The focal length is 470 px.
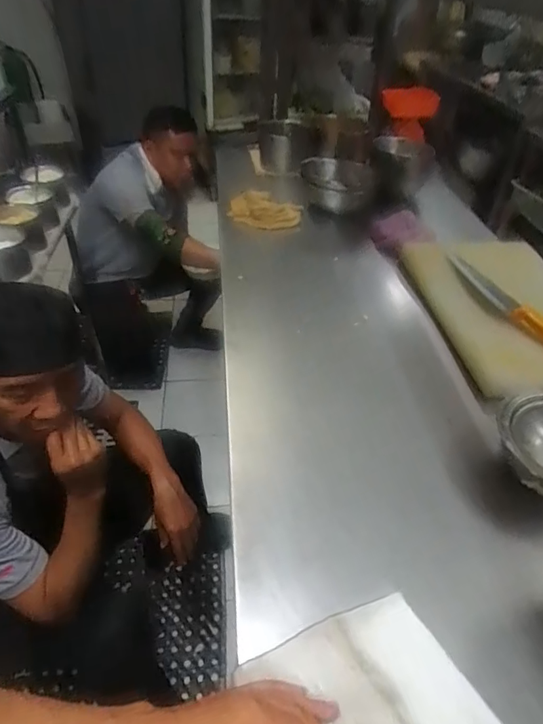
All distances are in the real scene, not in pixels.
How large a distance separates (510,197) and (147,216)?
5.963 feet

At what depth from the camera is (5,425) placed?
74.2 centimetres

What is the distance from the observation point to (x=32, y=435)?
2.481ft

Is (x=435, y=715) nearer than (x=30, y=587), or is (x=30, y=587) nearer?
(x=435, y=715)

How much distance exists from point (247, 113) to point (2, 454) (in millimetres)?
1979

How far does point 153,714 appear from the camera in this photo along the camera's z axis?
1.297 ft

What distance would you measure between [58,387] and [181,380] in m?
1.259

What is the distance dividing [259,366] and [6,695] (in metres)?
0.950

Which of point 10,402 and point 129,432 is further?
point 129,432

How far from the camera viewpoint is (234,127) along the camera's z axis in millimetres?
2242

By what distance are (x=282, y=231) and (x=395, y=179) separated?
13.40 inches

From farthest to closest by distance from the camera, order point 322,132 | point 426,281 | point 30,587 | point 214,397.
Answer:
point 214,397 > point 322,132 > point 426,281 > point 30,587

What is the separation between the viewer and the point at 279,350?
4.076ft

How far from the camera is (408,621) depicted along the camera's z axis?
50.7 centimetres

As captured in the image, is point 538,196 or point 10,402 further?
point 538,196

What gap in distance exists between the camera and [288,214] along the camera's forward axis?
1198 millimetres

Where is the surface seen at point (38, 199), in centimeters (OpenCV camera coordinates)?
(-54.9, -38.2, 111.1)

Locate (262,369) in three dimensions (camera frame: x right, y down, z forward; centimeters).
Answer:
(-2.4, 2.0, 127.2)

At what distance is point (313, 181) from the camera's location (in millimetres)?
1339

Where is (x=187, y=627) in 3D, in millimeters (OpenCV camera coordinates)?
(-230, 729, 1296)

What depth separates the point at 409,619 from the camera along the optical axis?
1.668 ft

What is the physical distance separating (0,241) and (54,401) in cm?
53.6

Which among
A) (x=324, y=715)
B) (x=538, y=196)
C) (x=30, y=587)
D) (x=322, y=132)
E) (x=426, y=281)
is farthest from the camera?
(x=538, y=196)
